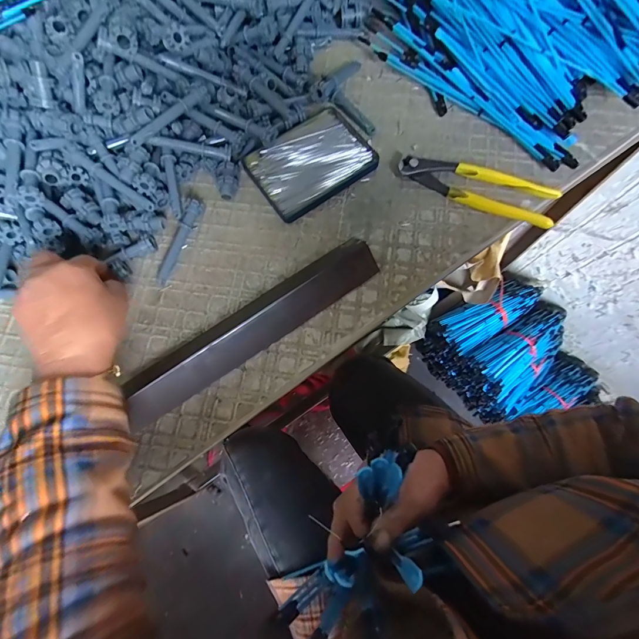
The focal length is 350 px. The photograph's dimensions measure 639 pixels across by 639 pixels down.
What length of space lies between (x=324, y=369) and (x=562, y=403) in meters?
0.64

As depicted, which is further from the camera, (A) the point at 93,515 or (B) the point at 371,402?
(B) the point at 371,402

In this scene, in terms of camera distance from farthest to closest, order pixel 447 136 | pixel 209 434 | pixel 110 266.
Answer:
pixel 447 136 > pixel 110 266 > pixel 209 434

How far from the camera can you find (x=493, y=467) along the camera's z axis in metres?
0.32

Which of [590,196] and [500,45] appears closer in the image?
[500,45]

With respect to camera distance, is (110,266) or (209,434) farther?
(110,266)

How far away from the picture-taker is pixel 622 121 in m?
0.39

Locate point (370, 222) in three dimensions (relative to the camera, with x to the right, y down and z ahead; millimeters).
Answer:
(55, -103, 375)

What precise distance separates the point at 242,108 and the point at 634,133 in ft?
1.42

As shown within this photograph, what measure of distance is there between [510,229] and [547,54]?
18.7 cm

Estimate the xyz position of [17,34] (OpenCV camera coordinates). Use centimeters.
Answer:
(-29.9, -28.3, 34.7)

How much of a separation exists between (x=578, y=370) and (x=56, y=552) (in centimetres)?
117.0

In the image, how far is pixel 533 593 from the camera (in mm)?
189

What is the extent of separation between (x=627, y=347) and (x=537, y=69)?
0.75 meters

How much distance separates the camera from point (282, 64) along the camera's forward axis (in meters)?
0.42

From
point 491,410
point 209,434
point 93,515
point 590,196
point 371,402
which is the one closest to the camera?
point 93,515

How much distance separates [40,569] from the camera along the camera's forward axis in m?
0.19

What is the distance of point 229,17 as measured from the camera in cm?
40.3

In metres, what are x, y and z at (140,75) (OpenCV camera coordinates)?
(-0.185, -0.252, 0.361)

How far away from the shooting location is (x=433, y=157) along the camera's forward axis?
1.286 feet

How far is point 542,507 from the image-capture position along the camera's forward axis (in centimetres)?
23.0

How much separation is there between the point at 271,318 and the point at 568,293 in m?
0.89

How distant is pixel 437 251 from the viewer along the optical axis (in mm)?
364
